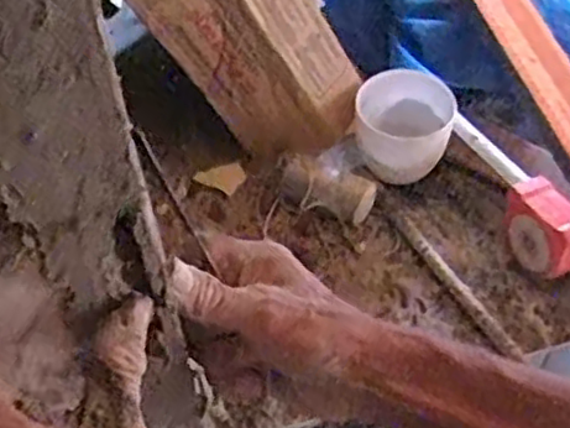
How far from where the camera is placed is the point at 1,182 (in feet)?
0.882

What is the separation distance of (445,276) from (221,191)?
0.243 metres

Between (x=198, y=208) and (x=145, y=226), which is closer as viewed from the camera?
(x=145, y=226)

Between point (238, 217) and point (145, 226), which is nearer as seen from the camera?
point (145, 226)

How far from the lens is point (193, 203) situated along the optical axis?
0.819 m

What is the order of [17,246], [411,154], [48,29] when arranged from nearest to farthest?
[48,29]
[17,246]
[411,154]

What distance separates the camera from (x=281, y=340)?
1.276 ft

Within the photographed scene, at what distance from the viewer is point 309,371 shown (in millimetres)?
399

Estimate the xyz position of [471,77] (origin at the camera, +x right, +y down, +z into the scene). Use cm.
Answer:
(19.9, -14.5, 84.7)

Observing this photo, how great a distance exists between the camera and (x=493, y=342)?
690mm

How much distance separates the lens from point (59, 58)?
9.47 inches

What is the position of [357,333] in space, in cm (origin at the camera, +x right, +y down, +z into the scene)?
(3.6, 5.9, 39.6)

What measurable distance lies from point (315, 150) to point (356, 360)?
0.431 metres

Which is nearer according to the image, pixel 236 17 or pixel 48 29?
pixel 48 29

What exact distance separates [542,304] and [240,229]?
304mm

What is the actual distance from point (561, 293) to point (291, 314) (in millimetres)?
413

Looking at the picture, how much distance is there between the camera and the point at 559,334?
2.286ft

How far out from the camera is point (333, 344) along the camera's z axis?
0.390 meters

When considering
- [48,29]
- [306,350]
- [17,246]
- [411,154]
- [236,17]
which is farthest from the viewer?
[411,154]

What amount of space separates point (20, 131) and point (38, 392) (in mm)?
156

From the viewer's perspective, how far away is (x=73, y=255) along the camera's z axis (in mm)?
308

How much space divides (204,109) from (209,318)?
43.5cm

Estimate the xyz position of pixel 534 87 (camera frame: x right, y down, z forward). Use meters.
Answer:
(0.243, -0.123, 0.775)
